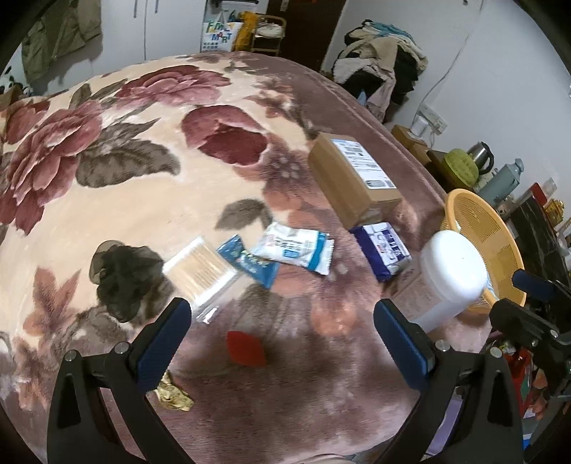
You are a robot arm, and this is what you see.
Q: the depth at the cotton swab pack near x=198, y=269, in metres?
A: 0.248 m or so.
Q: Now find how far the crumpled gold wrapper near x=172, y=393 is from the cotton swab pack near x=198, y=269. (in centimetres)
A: ~15.5 cm
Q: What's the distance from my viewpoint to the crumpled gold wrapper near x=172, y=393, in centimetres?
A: Around 17.7 cm.
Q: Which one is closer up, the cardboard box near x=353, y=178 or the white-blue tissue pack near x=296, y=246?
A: The white-blue tissue pack is nearer the lens.
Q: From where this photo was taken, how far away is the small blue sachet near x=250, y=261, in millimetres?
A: It's 266 mm away.
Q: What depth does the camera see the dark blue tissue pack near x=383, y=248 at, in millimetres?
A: The dark blue tissue pack near x=383, y=248 sits about 325 mm away.
